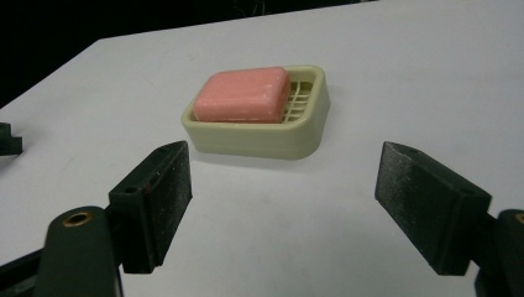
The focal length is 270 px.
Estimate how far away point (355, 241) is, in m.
0.16
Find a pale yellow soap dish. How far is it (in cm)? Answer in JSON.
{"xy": [286, 139], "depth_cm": 20.1}
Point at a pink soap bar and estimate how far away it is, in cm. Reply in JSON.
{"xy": [242, 95], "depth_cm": 21.4}
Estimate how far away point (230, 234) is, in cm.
18.6
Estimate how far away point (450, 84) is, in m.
0.22
